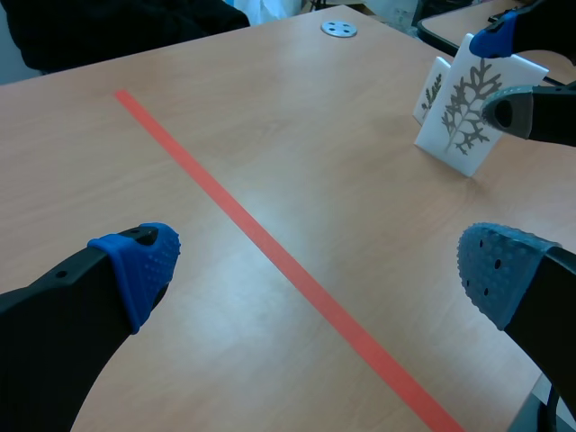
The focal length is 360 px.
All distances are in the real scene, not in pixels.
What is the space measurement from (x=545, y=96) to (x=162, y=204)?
326 mm

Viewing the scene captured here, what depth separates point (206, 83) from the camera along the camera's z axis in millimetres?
501

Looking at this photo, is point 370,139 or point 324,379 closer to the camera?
point 324,379

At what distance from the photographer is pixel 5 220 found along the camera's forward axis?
33.5 cm

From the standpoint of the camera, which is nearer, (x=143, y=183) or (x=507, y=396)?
(x=507, y=396)

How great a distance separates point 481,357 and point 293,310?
6.49 inches

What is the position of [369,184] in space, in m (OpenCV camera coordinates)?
(0.091, -0.044, 0.410)

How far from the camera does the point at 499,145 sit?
19.08 inches

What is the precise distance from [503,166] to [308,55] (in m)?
0.34

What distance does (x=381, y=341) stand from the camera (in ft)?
0.98

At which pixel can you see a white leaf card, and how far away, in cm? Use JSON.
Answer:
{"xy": [463, 112], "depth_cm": 40.4}

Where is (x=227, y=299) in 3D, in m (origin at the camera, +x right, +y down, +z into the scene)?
(-0.056, 0.067, 0.309)

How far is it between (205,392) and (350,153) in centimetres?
30.9

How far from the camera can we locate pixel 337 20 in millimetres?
687

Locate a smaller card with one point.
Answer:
(435,89)

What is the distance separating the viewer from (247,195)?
0.38 metres

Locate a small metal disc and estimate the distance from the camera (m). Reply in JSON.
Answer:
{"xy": [338, 30], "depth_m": 0.674}

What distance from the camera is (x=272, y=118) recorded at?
0.47 m

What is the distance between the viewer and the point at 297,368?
0.28 m

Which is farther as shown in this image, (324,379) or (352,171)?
(352,171)
